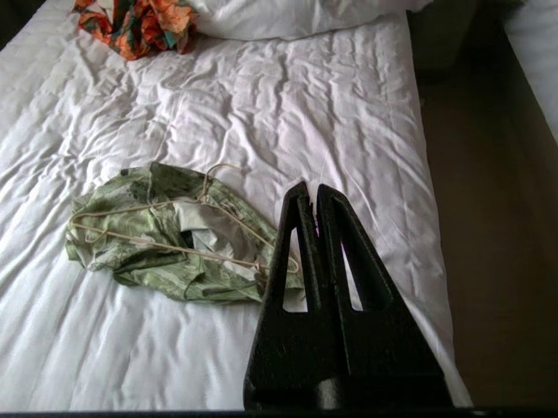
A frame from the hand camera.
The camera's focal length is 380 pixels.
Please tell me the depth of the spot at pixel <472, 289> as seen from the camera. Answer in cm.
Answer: 129.6
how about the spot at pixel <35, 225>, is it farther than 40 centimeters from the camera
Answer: yes
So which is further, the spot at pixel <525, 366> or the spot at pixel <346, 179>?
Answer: spot at pixel <525, 366>
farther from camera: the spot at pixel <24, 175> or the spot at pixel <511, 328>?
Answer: spot at pixel <511, 328>
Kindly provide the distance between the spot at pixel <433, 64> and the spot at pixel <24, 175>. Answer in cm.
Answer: 179.6
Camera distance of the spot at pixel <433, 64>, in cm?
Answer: 184.0
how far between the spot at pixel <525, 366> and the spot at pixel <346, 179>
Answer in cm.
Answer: 91.1
